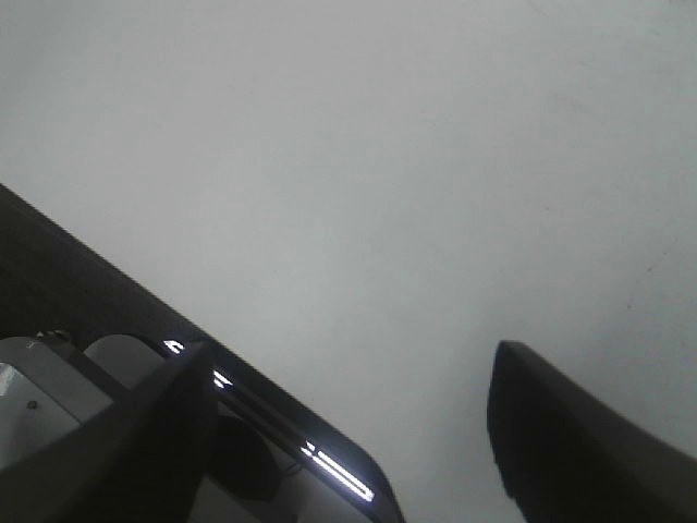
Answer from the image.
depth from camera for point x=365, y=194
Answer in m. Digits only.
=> 0.328
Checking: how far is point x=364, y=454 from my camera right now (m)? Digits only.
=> 0.299
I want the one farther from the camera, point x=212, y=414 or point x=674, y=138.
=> point x=674, y=138
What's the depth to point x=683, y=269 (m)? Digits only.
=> 0.289
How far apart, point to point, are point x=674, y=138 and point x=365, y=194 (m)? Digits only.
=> 0.174
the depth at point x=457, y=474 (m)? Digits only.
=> 0.288
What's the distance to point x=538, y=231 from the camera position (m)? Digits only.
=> 0.306
